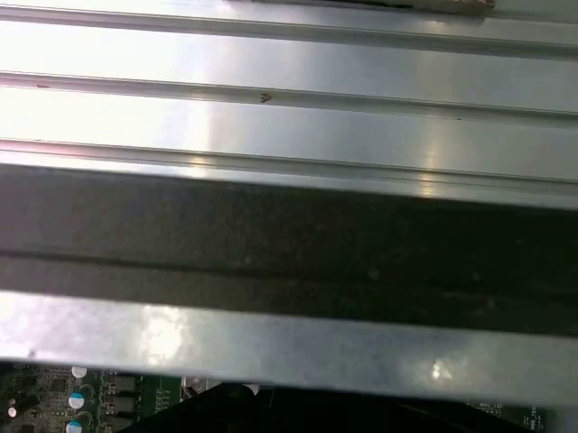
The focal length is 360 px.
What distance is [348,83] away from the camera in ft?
0.686

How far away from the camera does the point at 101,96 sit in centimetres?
21.0

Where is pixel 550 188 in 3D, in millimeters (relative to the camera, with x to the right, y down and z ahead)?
(156, -19, 210)

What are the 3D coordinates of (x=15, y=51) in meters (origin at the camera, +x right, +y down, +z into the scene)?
(-0.161, -0.100, 0.210)

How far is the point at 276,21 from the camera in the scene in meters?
0.209

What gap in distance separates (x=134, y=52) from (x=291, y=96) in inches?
3.79

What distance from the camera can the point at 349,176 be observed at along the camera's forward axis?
212 millimetres

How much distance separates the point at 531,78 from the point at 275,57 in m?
0.150

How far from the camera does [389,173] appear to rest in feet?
0.696

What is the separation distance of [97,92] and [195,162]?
0.072 meters

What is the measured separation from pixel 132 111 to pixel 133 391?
0.154 meters

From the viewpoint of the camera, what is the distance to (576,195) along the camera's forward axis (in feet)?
0.688

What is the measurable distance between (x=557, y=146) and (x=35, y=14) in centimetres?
31.8

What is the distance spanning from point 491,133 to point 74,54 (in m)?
0.250

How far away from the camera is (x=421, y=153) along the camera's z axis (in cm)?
20.8

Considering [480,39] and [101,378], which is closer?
[101,378]

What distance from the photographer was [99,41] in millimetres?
210

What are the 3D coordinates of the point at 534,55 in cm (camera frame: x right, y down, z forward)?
(14.5, -9.7, 20.7)

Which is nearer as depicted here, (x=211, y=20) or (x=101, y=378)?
(x=101, y=378)

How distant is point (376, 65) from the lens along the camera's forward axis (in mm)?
209
